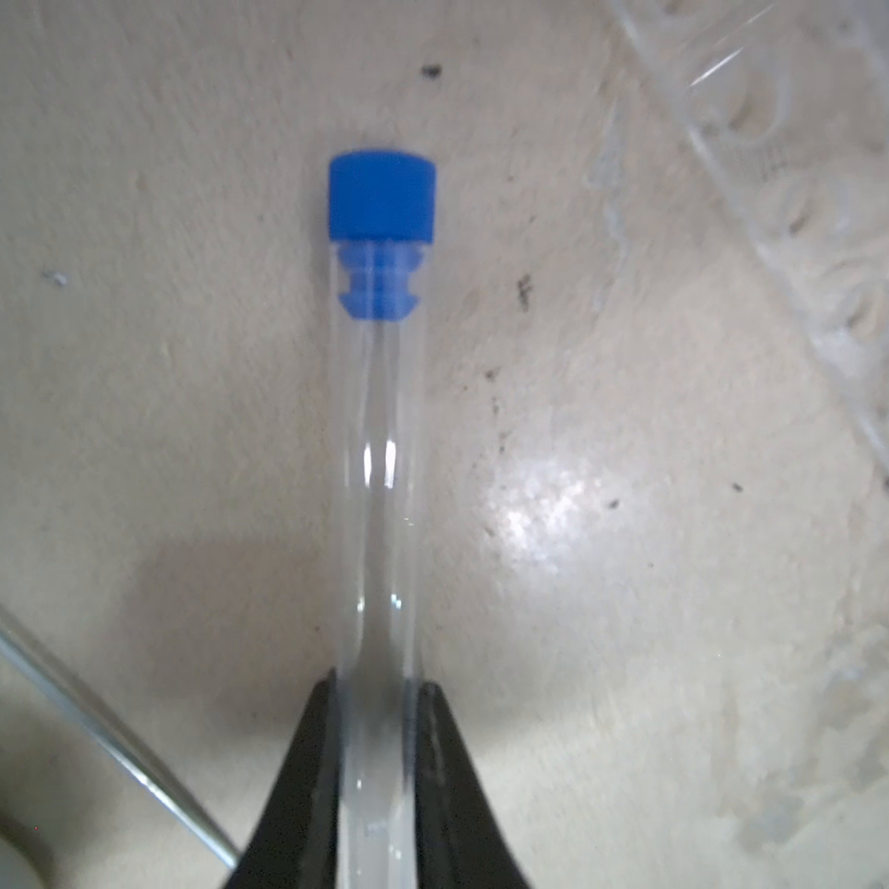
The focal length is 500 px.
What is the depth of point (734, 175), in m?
0.080
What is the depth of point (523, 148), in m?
0.078
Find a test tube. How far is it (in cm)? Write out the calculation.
Position in the image: (374, 727)
Opposite edges: (334, 518), (419, 521)
Size in the image = sqrt((419 - 334)^2 + (521 - 518)^2) = 85 px
Physical size ≈ 1.5 cm
Depth = focal length * physical size / size in the image = 500 * 1.5 / 85 = 8.8 cm
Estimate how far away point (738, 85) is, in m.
0.077
